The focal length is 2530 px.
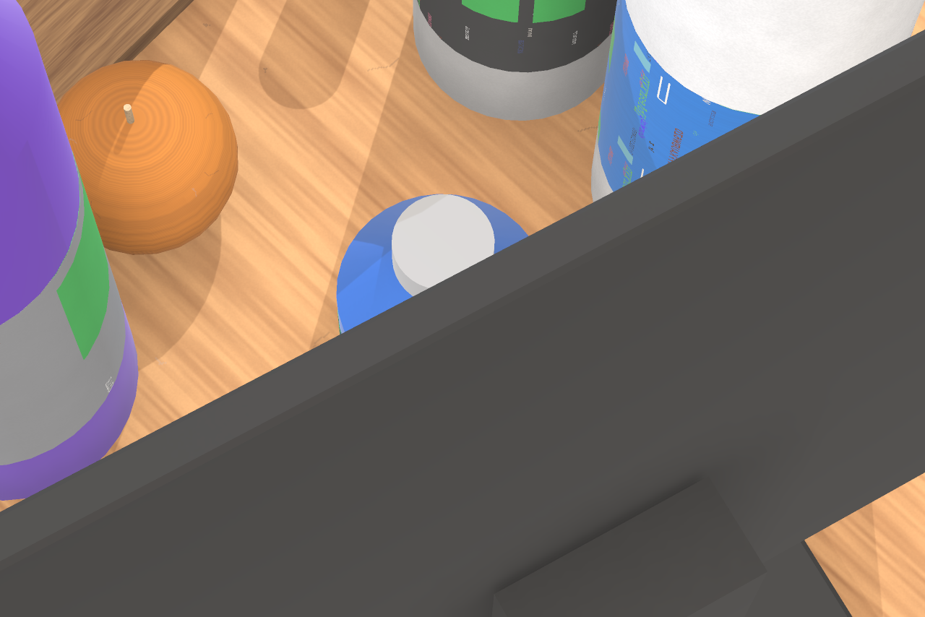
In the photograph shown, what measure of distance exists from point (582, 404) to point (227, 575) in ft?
0.236

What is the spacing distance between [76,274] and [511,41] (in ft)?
0.608

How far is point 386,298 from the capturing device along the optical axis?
2.478 ft

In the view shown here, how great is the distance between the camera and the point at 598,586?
55.5 cm

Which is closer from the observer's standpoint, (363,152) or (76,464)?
(76,464)

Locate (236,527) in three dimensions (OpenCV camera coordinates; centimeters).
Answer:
(-3.7, 3.6, 41.1)

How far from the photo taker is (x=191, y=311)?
0.873 meters

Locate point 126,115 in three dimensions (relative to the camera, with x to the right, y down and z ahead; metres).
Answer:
(-0.109, -0.063, 0.825)

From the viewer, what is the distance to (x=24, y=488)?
840 millimetres

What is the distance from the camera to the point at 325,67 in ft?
2.973

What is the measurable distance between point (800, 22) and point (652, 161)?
126mm

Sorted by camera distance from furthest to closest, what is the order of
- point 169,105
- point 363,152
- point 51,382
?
point 363,152 > point 169,105 > point 51,382

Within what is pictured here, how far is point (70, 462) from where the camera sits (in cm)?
83.5

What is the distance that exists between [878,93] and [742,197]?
1.04 inches

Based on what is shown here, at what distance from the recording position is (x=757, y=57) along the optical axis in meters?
0.698

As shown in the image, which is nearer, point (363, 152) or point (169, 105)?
point (169, 105)

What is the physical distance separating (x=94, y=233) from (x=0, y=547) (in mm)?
392

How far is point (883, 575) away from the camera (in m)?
0.844

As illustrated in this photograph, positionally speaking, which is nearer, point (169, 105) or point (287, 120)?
point (169, 105)

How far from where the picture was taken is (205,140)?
83.9 centimetres

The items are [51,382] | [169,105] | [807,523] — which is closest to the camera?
[807,523]

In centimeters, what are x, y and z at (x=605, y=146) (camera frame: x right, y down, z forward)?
(4.7, -5.3, 83.4)

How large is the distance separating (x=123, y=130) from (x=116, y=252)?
0.211 ft
